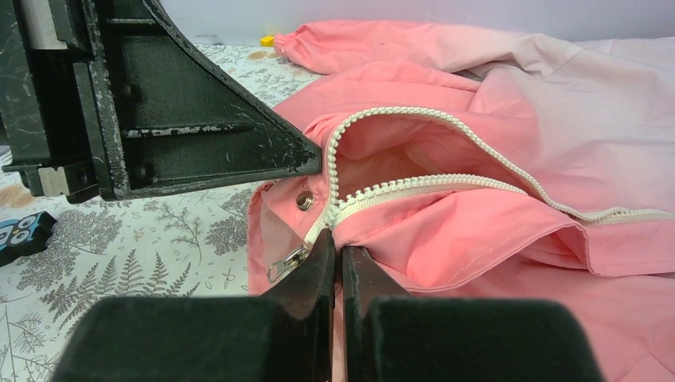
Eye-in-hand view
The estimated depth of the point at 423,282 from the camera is 13.2cm.
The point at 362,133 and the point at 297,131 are 3.0cm apart.
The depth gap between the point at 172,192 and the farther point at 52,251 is 23.3cm.
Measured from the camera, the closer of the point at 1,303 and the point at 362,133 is the point at 362,133.
